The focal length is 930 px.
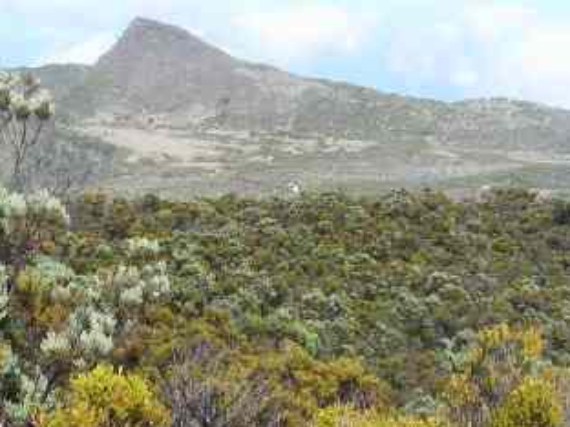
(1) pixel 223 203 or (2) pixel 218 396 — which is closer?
(2) pixel 218 396

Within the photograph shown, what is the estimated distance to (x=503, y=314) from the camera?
35.5 metres

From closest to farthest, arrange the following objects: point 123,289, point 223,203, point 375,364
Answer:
point 123,289, point 375,364, point 223,203

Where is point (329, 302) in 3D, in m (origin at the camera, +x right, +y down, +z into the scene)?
(1.54, 3.22, 34.44)

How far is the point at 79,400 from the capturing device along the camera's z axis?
32.3 feet

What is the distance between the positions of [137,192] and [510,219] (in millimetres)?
30549

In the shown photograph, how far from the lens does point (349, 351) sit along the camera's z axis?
3018cm

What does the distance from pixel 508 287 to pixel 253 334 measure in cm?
1312

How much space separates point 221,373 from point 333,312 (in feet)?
55.3

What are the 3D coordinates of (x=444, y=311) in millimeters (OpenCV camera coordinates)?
(5705, 3561, 35125)

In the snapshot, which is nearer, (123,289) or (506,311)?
(123,289)

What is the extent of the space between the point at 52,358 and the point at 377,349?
64.6ft

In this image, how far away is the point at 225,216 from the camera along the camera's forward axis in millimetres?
44858

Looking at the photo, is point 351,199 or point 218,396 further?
point 351,199

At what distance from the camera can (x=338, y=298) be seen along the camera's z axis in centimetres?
3473

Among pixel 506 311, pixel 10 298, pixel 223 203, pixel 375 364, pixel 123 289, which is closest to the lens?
pixel 10 298

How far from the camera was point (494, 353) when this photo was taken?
63.7ft

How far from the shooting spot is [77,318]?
46.2 ft

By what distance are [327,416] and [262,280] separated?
21.3 metres

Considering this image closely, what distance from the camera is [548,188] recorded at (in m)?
77.7

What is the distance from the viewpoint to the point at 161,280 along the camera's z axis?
16.8 m

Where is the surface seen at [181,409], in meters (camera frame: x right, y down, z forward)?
(-1.50, 2.82, 13.34)

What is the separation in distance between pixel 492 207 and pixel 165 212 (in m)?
16.9
